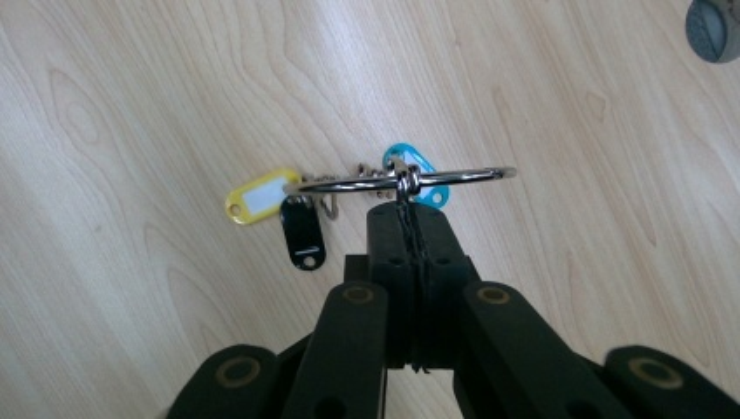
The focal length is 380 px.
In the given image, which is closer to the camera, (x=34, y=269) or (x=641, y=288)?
(x=34, y=269)

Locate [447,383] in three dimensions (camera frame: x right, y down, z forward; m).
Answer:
(0.051, 0.113, 0.245)

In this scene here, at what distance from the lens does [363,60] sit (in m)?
0.222

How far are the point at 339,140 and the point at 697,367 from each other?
29.3cm

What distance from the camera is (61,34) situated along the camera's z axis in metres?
0.204

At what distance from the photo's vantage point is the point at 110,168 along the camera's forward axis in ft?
0.693

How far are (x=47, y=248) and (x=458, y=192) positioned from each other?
0.782ft

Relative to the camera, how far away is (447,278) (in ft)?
0.256

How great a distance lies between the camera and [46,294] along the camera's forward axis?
213 mm

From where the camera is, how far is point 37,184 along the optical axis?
0.208 meters

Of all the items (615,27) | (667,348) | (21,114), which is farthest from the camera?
(667,348)

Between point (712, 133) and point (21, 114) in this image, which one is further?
point (712, 133)

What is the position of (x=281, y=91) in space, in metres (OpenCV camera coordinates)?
(-0.050, -0.068, 0.219)

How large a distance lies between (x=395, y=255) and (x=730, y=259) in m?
0.303

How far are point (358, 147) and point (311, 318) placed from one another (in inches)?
4.22

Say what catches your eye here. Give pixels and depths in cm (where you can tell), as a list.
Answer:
- black tag (302, 231): 21.7 cm
- metal key ring (411, 178)
- yellow tag (260, 198): 22.0 cm

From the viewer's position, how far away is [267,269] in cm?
22.5

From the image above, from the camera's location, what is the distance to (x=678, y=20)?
0.795 feet
